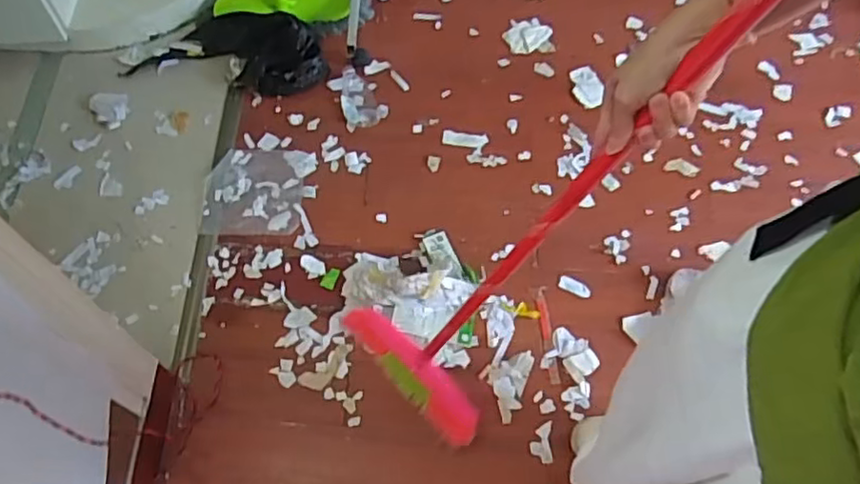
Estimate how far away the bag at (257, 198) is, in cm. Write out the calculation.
Edge pixels: (203, 193), (303, 193)
Physical span ~ 24.4 cm
Span in pixels = 303 - 203 = 100 px
Focal length ~ 640 px
Distance = focal length * physical span / span in pixels = 640 * 24.4 / 100 = 156.2 cm
